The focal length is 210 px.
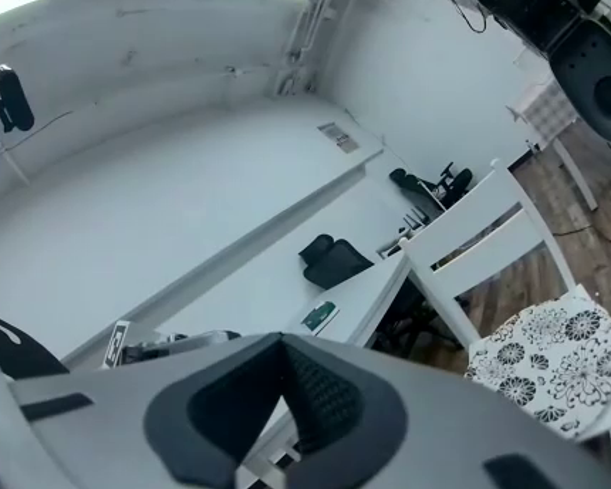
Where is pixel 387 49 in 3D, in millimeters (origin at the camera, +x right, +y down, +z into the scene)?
(1066, -2439, 2026)

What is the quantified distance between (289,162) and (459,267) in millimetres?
1886

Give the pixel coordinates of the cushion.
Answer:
(556, 360)

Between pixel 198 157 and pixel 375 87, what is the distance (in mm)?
2440

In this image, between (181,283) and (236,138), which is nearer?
(181,283)

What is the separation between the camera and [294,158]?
2136 millimetres

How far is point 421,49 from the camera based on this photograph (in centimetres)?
180.2

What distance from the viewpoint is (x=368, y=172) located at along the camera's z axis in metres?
2.569

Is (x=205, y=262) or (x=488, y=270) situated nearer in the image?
(x=488, y=270)

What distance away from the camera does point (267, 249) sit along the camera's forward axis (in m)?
1.712

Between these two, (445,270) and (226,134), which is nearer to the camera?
(445,270)

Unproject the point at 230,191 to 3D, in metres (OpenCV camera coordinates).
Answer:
(-0.634, -0.451, 1.726)

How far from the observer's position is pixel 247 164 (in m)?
1.906

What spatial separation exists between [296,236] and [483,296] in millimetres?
1487

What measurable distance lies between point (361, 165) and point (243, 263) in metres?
1.883

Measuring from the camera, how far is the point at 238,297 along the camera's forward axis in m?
1.484

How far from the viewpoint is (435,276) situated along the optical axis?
1.930 ft

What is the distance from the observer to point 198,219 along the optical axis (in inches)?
60.20
